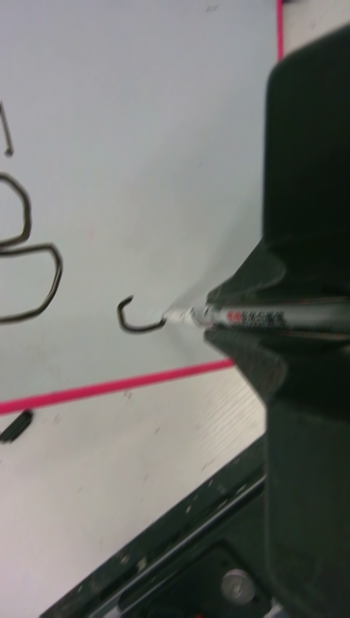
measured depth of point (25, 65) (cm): 15
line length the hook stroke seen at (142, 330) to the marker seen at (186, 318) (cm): 3
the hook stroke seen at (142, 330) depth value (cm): 18
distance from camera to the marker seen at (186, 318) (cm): 16
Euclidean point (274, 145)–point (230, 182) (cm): 20
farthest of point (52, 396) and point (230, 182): point (230, 182)
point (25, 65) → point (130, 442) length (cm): 29
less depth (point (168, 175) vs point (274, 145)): point (274, 145)
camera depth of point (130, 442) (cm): 30
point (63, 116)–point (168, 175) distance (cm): 6
